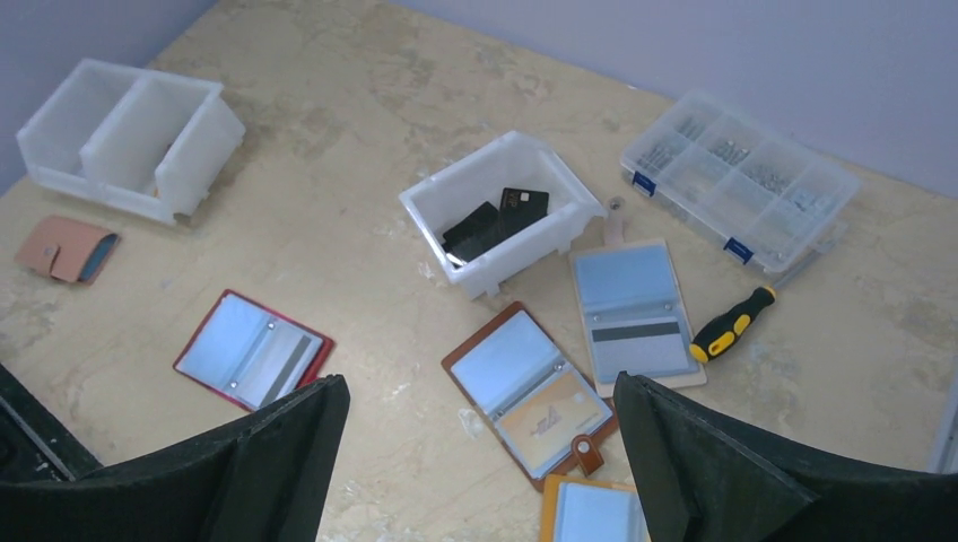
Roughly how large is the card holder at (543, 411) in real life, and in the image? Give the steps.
Actual size ≈ 17.1 cm
Opposite edges: (479, 329), (591, 470)
Apparent size = sqrt((591 - 479)^2 + (470 - 329)^2) = 180 px
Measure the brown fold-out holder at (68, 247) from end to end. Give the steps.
Actual size ≈ 10.8 cm
Opposite edges: (27, 237), (105, 262)
Apparent size = sqrt((105 - 27)^2 + (262 - 237)^2) = 82 px
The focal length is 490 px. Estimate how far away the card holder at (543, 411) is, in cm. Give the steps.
Distance = focal length * actual size / apparent size = 490 * 17.1 / 180 = 46.5 cm
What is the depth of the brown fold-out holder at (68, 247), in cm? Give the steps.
Distance = focal length * actual size / apparent size = 490 * 10.8 / 82 = 64.5 cm
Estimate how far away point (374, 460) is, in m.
0.475
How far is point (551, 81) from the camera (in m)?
0.647
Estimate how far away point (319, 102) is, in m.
0.687
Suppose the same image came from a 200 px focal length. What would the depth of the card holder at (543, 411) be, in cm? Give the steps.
Distance = focal length * actual size / apparent size = 200 * 17.1 / 180 = 19.0 cm
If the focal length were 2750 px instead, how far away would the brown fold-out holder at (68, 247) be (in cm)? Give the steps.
Distance = focal length * actual size / apparent size = 2750 * 10.8 / 82 = 362.2 cm
